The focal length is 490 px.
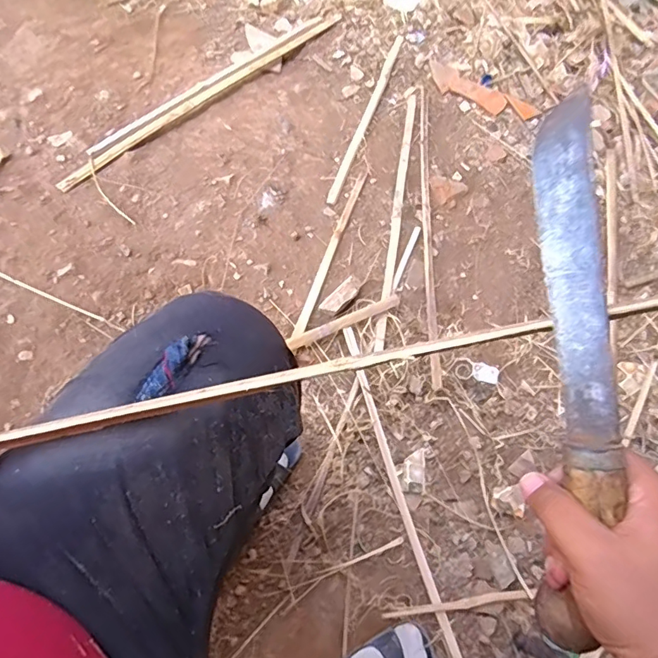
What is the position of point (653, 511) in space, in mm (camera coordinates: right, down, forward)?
(170, 96, 257)

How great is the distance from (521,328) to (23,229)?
1.011 m

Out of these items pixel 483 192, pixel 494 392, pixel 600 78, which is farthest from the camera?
pixel 600 78

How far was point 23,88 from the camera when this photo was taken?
1207mm

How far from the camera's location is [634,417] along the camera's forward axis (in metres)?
0.867

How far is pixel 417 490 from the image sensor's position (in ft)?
2.524

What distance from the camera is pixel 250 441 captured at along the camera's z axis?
39.7 cm

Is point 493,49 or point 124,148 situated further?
point 493,49

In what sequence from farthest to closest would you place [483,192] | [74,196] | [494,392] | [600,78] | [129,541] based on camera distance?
[600,78] → [483,192] → [74,196] → [494,392] → [129,541]

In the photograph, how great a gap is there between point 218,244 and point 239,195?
0.448ft

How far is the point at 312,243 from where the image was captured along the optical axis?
39.98 inches

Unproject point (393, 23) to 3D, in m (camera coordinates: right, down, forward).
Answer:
(0.186, -0.883, 1.416)

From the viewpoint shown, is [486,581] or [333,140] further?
[333,140]

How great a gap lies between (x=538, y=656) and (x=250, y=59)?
4.654ft

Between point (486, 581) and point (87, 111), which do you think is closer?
point (486, 581)

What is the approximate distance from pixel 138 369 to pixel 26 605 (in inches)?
6.56

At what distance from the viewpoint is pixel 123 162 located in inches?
42.77

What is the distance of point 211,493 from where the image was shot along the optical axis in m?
0.381

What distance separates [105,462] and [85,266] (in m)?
0.697

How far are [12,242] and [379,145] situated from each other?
82.5 centimetres

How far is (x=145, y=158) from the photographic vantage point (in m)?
1.099

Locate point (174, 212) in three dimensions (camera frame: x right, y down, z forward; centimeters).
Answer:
(-32.2, -24.4, 102.5)

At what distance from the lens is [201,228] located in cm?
100.8
